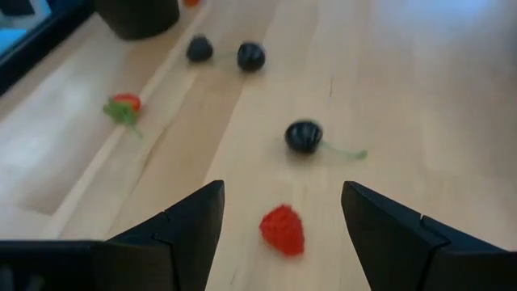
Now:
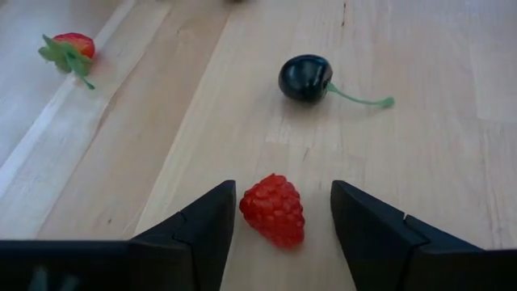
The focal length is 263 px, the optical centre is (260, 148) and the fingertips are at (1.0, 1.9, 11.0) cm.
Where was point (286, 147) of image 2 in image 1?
[290, 185]
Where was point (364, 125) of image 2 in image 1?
[346, 170]
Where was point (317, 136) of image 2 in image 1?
[312, 177]
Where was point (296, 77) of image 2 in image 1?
[297, 136]
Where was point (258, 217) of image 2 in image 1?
[272, 235]
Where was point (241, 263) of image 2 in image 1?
[259, 269]
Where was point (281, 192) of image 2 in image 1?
[288, 217]
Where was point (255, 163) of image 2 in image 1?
[268, 197]
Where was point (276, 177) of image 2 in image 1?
[285, 206]
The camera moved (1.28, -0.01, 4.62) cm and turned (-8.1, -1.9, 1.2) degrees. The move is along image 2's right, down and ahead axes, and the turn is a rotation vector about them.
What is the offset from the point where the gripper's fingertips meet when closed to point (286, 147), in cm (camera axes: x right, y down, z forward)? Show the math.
In image 1: (290, 185)
Lens distortion: small
Without the rotation = (290, 185) rotated by (8.1, 1.9, -1.2) degrees = (299, 147)
Parallax in x = 299 - 286 = 13 px
Pixels from centre = 299 - 260 = 39 px
Depth = (focal length × move right - pixels from centre × move ahead) / parallax = (263 × 1.28 - 39 × 4.62) / 13 = (336.64 - 180.18) / 13 = 156.46 / 13 = 12.0 cm
Right of the camera = (x - centre x) × depth / focal length = (286 - 260) × 12.0 / 263 = 1.2 cm
Down from the camera = (y - centre y) × depth / focal length = (147 - 148) × 12.0 / 263 = 0.0 cm
Offset = (right, down, depth) - fingertips = (1.2, 0.0, 12.0) - (1.0, 1.9, 11.0) = (0.2, -1.9, 1.0) cm
If I closed now, would that point be between the fingertips? no
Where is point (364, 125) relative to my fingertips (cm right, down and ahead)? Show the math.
In image 1: (346, 170)
Lens distortion: small
Without the rotation = (346, 170) rotated by (8.1, 1.9, -1.2) degrees = (356, 131)
Parallax in x = 356 - 364 = -8 px, too small to triangulate
Depth by eye ≈ 12.3 cm
Right of the camera = (x - centre x) × depth / focal length = (364 - 260) × 12.3 / 263 = 4.9 cm
Down from the camera = (y - centre y) × depth / focal length = (125 - 148) × 12.3 / 263 = -1.1 cm
Offset = (right, down, depth) - fingertips = (4.9, -1.1, 12.3) - (1.0, 1.9, 11.0) = (3.9, -3.0, 1.3) cm
If I closed now, would that point be between the fingertips? no
